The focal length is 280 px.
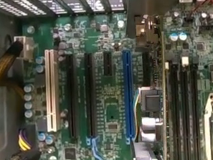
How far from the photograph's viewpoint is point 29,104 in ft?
1.01

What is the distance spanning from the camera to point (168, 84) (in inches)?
11.59

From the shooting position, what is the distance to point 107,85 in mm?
307

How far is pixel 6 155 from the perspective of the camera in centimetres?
29.0

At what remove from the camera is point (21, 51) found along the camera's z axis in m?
0.27

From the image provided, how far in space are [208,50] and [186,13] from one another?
4.6 cm

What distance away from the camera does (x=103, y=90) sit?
12.12 inches

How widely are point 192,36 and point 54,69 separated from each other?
0.15 m

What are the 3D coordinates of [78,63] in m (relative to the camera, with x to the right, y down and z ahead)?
(-0.030, -0.018, 0.311)

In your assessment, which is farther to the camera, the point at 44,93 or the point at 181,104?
the point at 44,93

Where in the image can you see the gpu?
[145, 155]

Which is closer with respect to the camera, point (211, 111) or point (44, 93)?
point (211, 111)

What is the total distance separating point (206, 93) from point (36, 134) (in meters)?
0.19

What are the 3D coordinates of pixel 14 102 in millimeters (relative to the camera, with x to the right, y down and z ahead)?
(-98, 24, 309)

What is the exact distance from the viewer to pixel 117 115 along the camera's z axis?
1.005 ft

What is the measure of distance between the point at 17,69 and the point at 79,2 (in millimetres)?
102

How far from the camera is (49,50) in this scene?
301 mm
